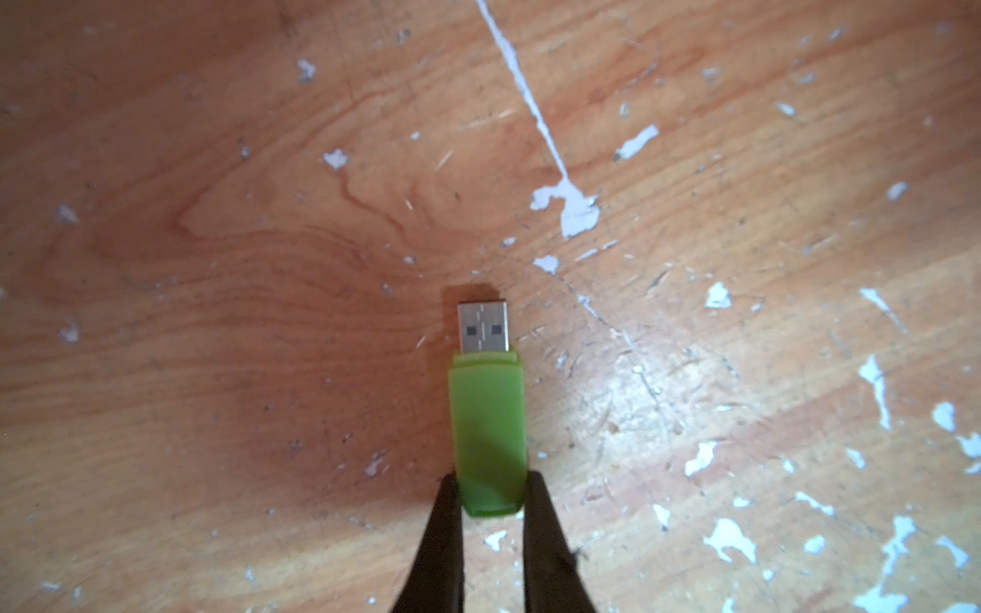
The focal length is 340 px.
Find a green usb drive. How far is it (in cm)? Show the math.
Position in the image: (489, 420)
Edges: (482, 302), (492, 515)
Size in pixels = sqrt((492 - 482)^2 + (515 - 302)^2) = 213 px
Real size ≈ 5.3 cm
Distance = focal length * real size / size in pixels = 340 * 5.3 / 213 = 8.5 cm
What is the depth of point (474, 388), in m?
0.09
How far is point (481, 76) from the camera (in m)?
0.07
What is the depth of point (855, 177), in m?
0.08
